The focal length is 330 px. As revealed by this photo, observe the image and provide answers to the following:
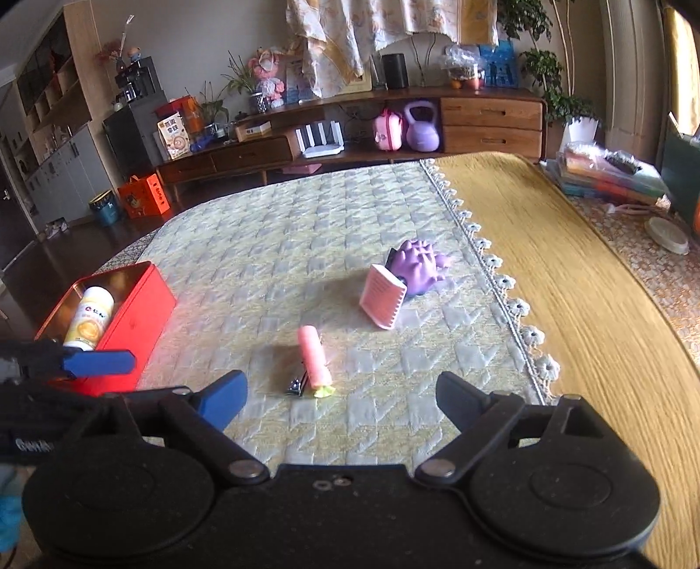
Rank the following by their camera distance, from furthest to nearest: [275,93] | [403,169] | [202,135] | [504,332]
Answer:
[202,135]
[275,93]
[403,169]
[504,332]

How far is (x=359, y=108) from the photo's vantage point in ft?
5.667

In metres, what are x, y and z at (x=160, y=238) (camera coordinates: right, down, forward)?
(-0.334, -0.111, 0.521)

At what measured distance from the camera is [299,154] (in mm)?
1771

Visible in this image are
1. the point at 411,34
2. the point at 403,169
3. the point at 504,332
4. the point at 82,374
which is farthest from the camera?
the point at 411,34

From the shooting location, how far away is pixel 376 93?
148.6cm

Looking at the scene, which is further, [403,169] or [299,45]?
[299,45]

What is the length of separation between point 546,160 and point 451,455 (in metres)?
0.616

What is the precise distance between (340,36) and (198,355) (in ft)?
5.842

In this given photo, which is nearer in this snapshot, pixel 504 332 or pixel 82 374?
pixel 82 374

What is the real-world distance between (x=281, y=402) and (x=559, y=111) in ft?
5.366

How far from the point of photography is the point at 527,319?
253mm

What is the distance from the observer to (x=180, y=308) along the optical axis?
0.363m

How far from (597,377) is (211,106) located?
2511 millimetres

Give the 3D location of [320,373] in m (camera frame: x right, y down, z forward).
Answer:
(-0.017, 0.055, 0.237)

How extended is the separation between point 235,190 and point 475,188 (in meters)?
1.898

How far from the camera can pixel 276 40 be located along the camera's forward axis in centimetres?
148.3

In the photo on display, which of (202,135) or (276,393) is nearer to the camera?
(276,393)

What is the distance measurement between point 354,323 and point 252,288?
0.138 meters

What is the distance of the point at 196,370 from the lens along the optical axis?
0.283m

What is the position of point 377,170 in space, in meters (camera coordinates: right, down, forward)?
(0.061, -0.232, 0.554)

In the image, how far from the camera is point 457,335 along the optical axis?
25.8cm

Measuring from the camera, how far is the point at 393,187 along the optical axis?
493mm
